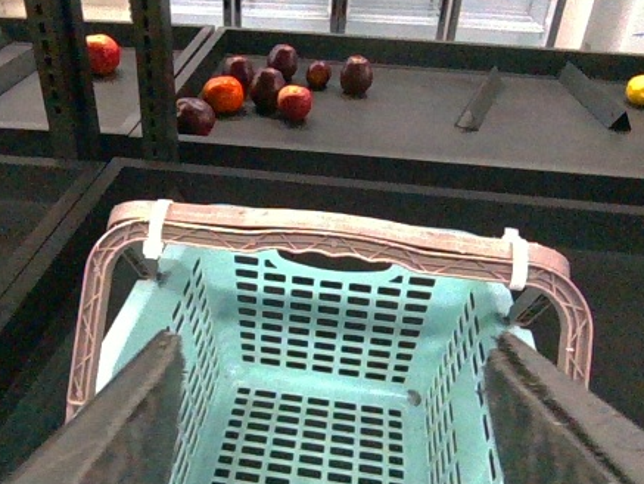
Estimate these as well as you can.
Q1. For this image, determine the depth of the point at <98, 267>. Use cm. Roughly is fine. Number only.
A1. 34

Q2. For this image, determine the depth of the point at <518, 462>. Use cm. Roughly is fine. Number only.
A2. 9

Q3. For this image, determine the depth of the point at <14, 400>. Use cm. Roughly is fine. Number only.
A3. 58

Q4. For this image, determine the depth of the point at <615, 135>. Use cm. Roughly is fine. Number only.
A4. 128

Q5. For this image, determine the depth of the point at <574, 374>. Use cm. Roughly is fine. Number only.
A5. 32

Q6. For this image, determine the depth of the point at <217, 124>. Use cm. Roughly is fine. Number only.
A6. 122

